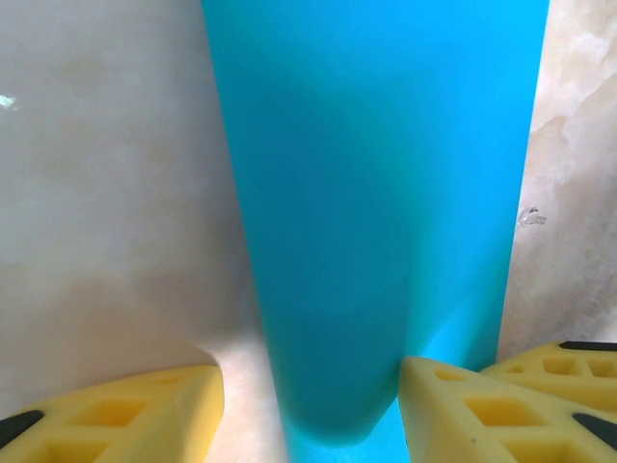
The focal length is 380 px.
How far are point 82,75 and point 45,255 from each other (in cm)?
3.1

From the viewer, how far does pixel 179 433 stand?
7.3cm

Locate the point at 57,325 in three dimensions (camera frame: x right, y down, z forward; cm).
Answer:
(-4.6, 1.7, 7.1)

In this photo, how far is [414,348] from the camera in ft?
0.346

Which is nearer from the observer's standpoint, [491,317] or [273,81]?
[273,81]

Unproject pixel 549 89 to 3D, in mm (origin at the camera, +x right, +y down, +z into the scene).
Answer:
(68, -40, 103)

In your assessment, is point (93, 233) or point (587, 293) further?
point (587, 293)

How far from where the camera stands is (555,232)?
5.10 inches

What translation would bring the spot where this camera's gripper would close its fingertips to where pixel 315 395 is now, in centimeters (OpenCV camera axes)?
(0.3, 0.6, 0.2)

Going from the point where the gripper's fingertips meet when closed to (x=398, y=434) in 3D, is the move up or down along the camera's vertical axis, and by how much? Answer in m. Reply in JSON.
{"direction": "down", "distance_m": 0.028}

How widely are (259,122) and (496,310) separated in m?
0.102

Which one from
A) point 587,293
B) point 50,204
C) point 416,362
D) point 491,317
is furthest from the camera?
point 587,293

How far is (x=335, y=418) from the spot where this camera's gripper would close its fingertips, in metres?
0.017

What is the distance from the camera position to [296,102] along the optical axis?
0.069 metres

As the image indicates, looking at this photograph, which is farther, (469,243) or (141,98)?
(469,243)

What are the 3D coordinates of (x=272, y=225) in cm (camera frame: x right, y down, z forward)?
(-0.6, -0.2, 7.6)

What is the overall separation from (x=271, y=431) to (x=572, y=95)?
128mm

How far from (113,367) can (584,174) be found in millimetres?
148

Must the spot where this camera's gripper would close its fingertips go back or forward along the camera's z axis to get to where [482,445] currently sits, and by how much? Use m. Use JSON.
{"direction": "back", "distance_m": 0.038}

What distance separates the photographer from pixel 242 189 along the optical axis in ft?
0.243

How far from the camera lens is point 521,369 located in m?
0.119

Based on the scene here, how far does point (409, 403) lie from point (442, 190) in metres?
0.051

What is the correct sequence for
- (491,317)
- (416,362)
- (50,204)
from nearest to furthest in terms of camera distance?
1. (50,204)
2. (416,362)
3. (491,317)

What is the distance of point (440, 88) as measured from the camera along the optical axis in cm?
8.1

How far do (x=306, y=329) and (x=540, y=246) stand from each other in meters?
0.092

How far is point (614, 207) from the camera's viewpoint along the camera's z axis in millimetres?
140

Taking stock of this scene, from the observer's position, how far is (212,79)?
0.067m
